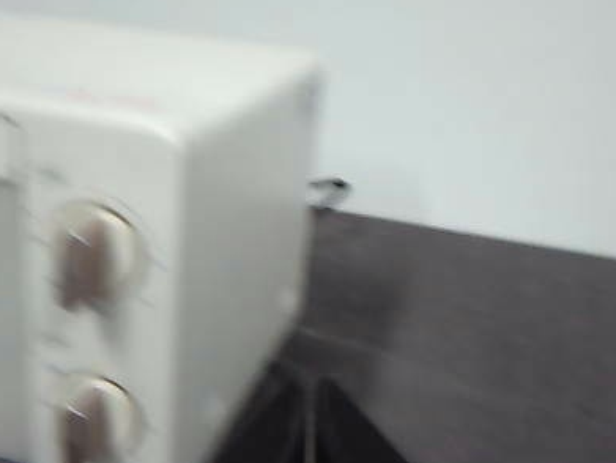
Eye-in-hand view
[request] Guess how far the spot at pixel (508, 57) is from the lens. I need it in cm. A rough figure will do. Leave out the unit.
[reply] 65
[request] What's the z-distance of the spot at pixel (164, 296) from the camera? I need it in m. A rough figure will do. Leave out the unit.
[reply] 0.27
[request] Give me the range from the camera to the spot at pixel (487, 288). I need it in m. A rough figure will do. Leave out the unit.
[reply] 0.62
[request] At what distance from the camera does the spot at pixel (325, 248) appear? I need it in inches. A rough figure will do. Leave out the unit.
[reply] 26
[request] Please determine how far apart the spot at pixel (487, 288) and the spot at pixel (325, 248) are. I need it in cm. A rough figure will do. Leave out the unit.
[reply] 15
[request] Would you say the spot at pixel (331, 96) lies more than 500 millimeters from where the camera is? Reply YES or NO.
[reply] YES.
